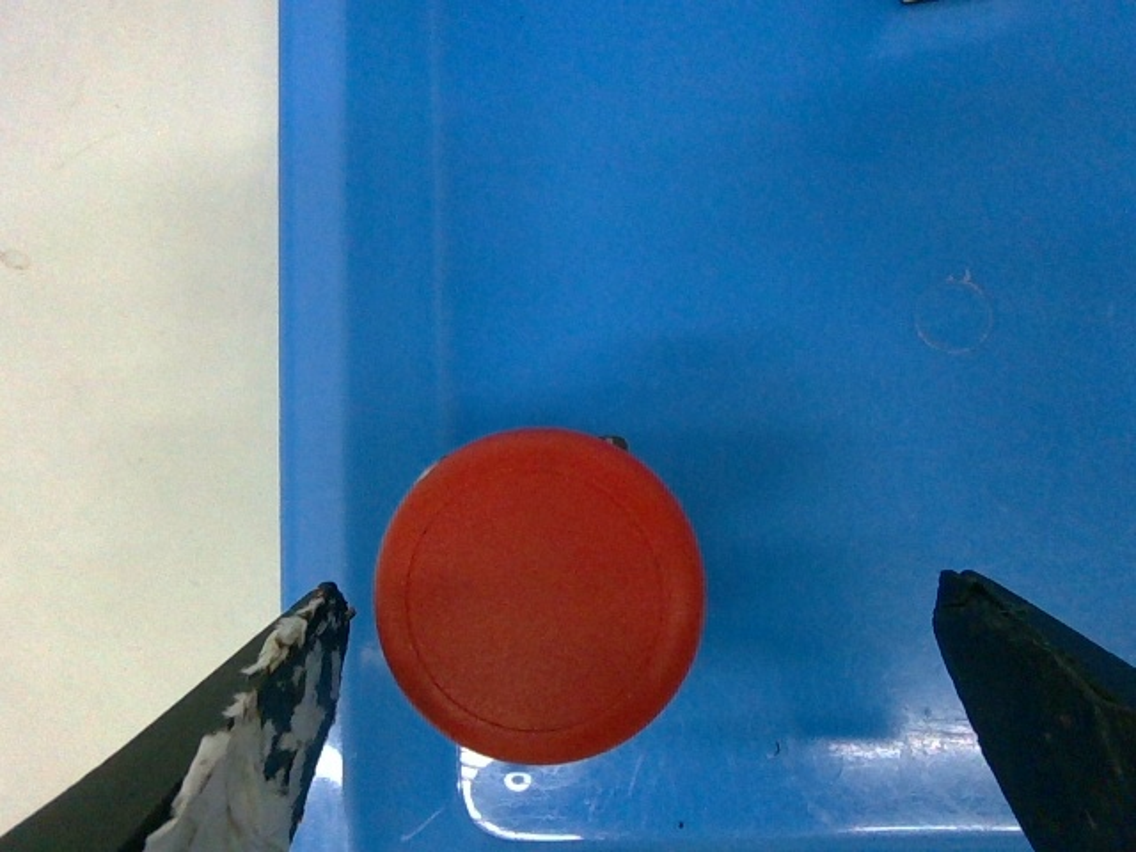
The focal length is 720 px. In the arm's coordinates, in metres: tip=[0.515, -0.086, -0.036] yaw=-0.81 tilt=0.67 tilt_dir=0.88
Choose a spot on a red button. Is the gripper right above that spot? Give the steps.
Red button: at (540, 595)
Spot straight below the gripper: (645, 601)
Error right in the image ~ -0.011 m
Error up in the image ~ 0.003 m
Image right, in the arm's axes = (cos(yaw), sin(yaw)) = (cos(-0.81), sin(-0.81)) = (0.689, -0.724)
Image up, in the arm's axes = (-sin(yaw), cos(yaw)) = (0.724, 0.689)
Move = error right * image right + error up * image up = -0.011 * (0.689, -0.724) + 0.003 * (0.724, 0.689) = (-0.005, 0.010) m
Goal = tip + move = (0.515, -0.086) + (-0.005, 0.010) = (0.510, -0.076) m
Length of the move = sqrt((-0.005)**2 + 0.010**2) = 0.011 m
Lined up (within 0.02 m)? 0.011 < 0.02, so yes
